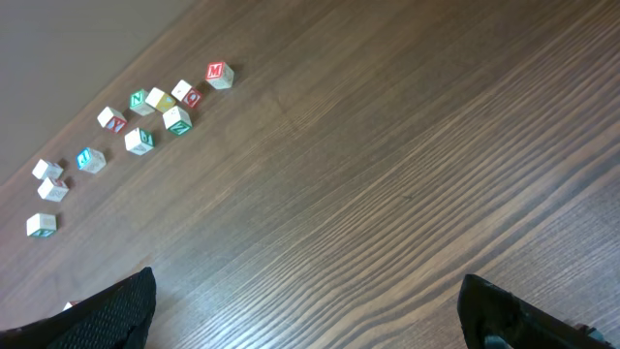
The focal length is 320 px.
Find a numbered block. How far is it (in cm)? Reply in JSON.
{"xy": [220, 74], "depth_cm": 49.5}
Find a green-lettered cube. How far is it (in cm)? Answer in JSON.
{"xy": [139, 106], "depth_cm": 54.4}
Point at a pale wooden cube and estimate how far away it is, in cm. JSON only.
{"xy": [46, 170], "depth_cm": 57.5}
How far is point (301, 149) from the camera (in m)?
0.44
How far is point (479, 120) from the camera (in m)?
0.37
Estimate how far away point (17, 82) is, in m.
0.54
